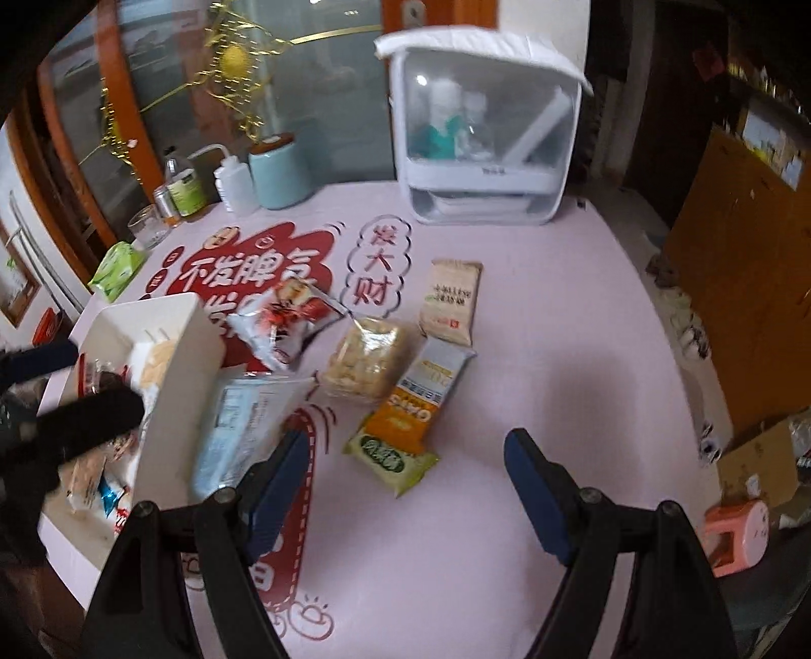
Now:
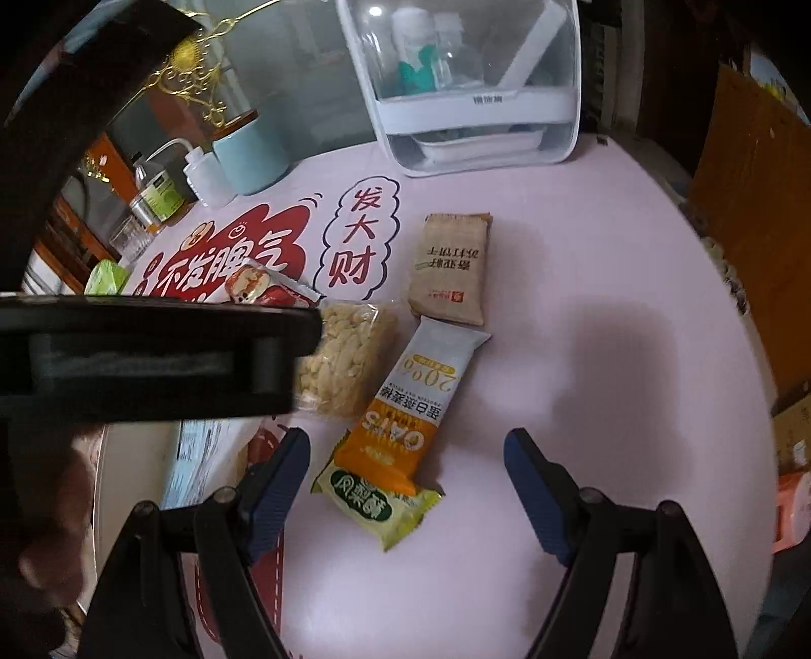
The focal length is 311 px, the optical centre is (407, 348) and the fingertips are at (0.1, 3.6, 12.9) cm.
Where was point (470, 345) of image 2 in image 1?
[462, 358]
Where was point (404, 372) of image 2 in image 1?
[416, 371]
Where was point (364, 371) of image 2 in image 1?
[388, 368]
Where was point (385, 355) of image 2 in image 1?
[403, 359]
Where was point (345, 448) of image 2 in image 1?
[374, 418]
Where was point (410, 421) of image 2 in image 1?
[421, 403]
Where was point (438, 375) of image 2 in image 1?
[440, 375]
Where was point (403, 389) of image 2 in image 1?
[416, 382]
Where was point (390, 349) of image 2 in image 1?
[406, 355]
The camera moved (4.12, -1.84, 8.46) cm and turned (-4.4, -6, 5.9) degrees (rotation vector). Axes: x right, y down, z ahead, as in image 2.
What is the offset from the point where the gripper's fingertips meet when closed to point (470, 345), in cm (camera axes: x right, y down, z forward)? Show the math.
Match in image 1: (462, 358)
Lens distortion: small
Corrected for the turn = (462, 358) rotated by (4.4, 6, -5.9) degrees = (496, 327)
Parallax in x = 496 - 470 = 26 px
Pixels from centre = 496 - 407 = 89 px
Depth = (focal length * move right - pixels from centre * move ahead) / parallax = (311 * 4.12 - 89 * 8.46) / 26 = (1281.32 - 752.94) / 26 = 528.38 / 26 = 20.3 cm
Right of the camera = (x - centre x) * depth / focal length = (470 - 407) * 20.3 / 311 = 4.1 cm
Down from the camera = (y - centre y) * depth / focal length = (345 - 348) * 20.3 / 311 = -0.2 cm
From the fingertips = (right, down, depth) - fingertips = (4.1, -0.2, 20.3) - (0.1, 3.6, 12.9) = (4.0, -3.8, 7.4) cm
Is that point where the fingertips would close? no
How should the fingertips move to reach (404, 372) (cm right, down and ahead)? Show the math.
Match in image 1: (416, 371)
Lens distortion: small
Corrected for the turn = (416, 371) rotated by (4.4, 6, -5.9) degrees = (450, 344)
Parallax in x = 450 - 404 = 46 px
Pixels from centre = 450 - 407 = 43 px
Depth = (focal length * move right - pixels from centre * move ahead) / parallax = (311 * 4.12 - 43 * 8.46) / 46 = (1281.32 - 363.78) / 46 = 917.54 / 46 = 19.9 cm
Right of the camera = (x - centre x) * depth / focal length = (404 - 407) * 19.9 / 311 = -0.2 cm
Down from the camera = (y - centre y) * depth / focal length = (372 - 348) * 19.9 / 311 = 1.5 cm
From the fingertips = (right, down, depth) - fingertips = (-0.2, 1.5, 19.9) - (0.1, 3.6, 12.9) = (-0.3, -2.1, 7.0) cm
Is that point where the fingertips would close? no
